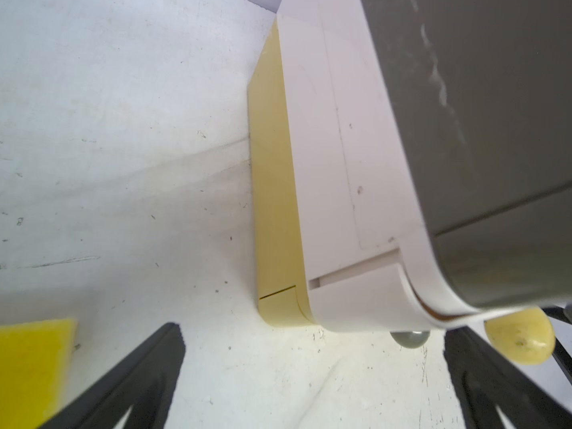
How far is the yellow sponge at (2,366) from where the fingertips are (cm)? Roughly is fine. Number only.
Answer:
13
